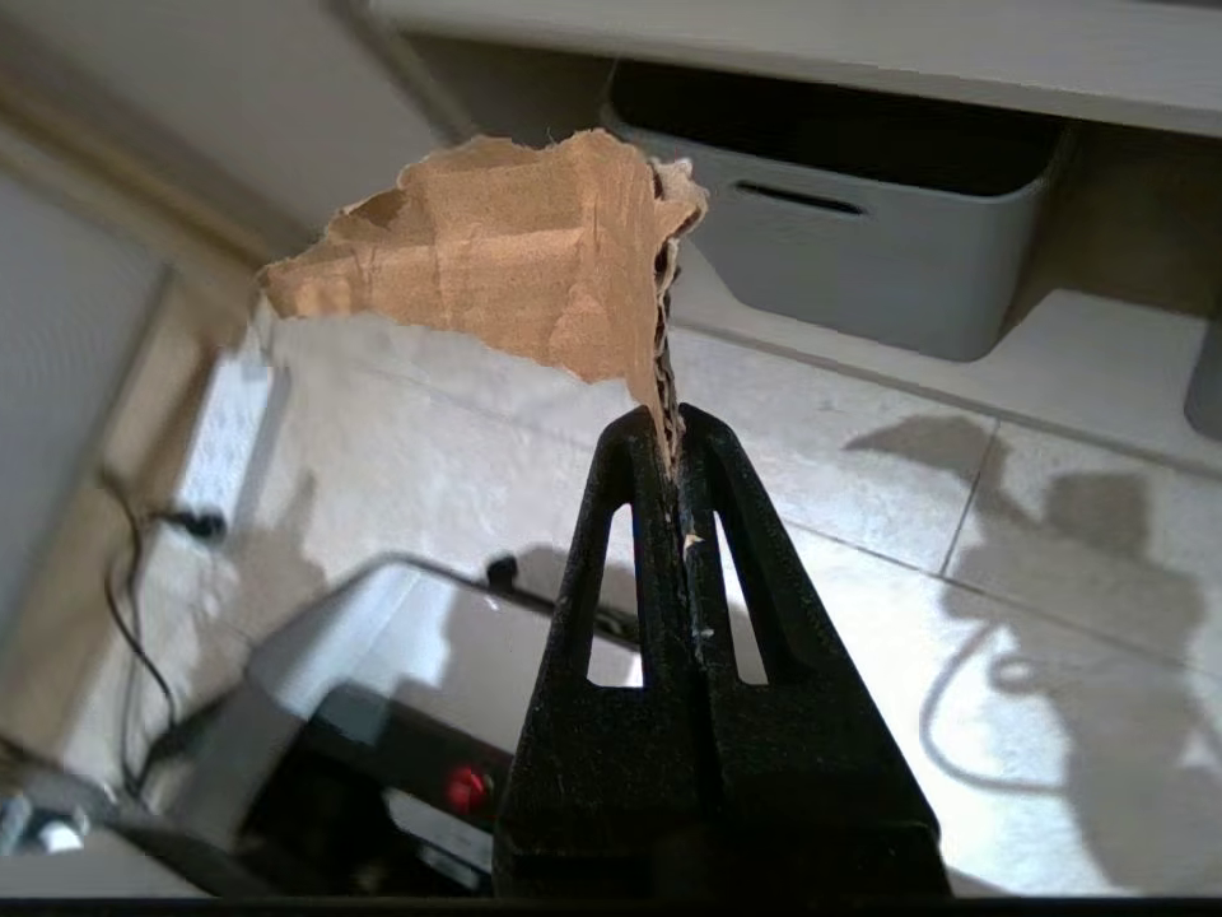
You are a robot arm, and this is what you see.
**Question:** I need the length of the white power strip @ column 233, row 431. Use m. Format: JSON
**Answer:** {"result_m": 0.208}

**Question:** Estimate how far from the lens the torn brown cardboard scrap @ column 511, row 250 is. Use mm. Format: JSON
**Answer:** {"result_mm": 125}

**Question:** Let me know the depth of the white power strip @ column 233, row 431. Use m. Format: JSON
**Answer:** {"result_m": 0.983}

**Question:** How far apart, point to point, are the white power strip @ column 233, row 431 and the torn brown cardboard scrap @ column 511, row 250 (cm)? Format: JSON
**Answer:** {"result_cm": 95.4}

